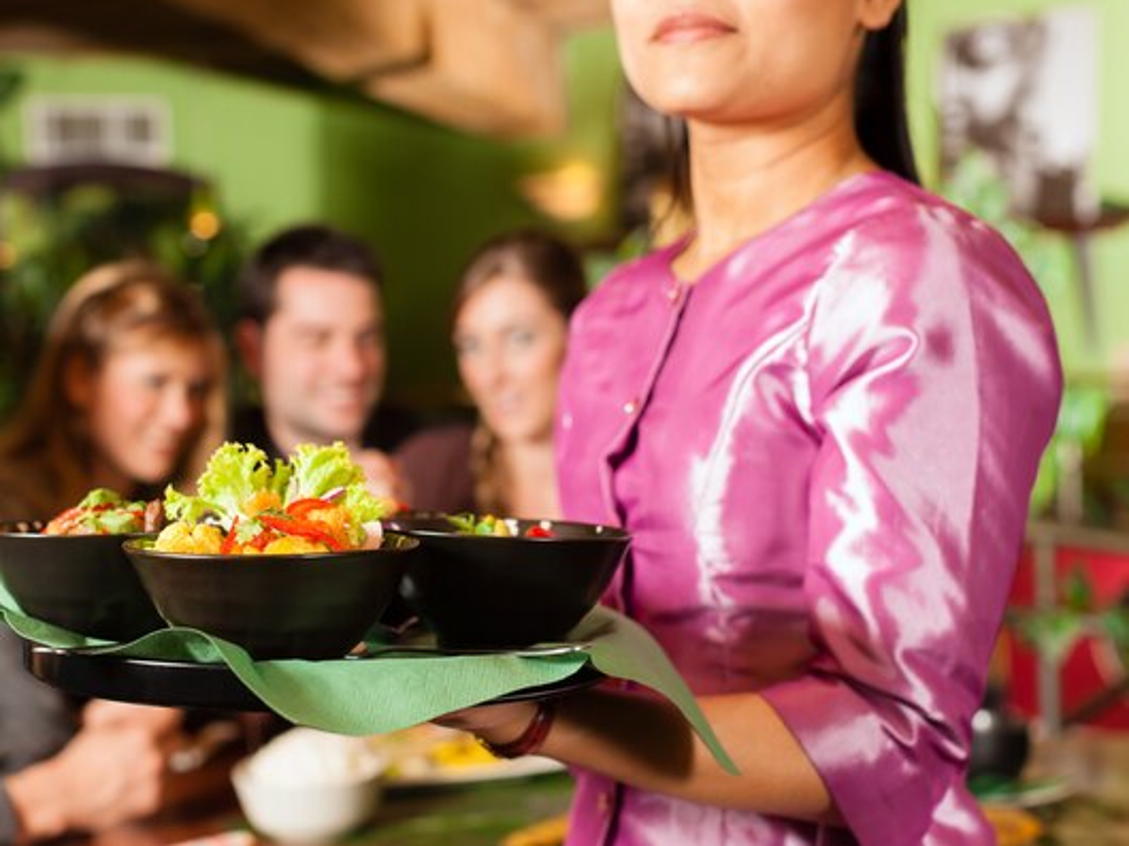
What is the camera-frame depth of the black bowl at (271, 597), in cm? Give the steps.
Edges: (125, 551), (417, 546)
Actual span parallel to the image plane ≈ 15.0 cm
Span in pixels = sqrt((417 - 125)^2 + (551 - 546)^2) = 292 px
Focal length ≈ 1490 px
Depth = focal length * actual span / span in pixels = 1490 * 15.0 / 292 = 76.5 cm
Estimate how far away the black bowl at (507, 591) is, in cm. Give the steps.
Edges: (386, 527), (629, 538)
Actual span parallel to the image plane ≈ 13.8 cm
Span in pixels = sqrt((629 - 386)^2 + (538 - 527)^2) = 243 px
Depth = focal length * actual span / span in pixels = 1490 * 13.8 / 243 = 84.6 cm
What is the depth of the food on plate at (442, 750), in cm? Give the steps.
Edges: (384, 774), (493, 757)
Actual span parallel to the image plane ≈ 15.4 cm
Span in pixels = sqrt((493 - 384)^2 + (774 - 757)^2) = 110 px
Depth = focal length * actual span / span in pixels = 1490 * 15.4 / 110 = 208.6 cm
